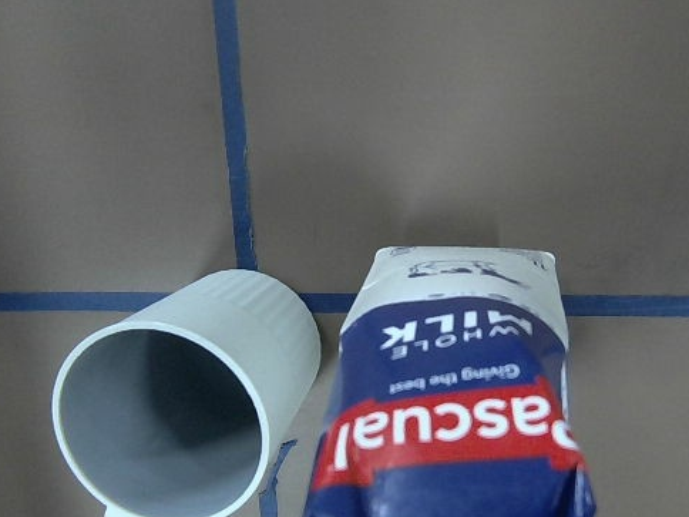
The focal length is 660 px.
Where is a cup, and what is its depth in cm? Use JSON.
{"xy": [178, 400], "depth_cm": 31.4}
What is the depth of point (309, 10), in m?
0.276
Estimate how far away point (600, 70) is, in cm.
26.9
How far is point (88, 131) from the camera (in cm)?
30.5
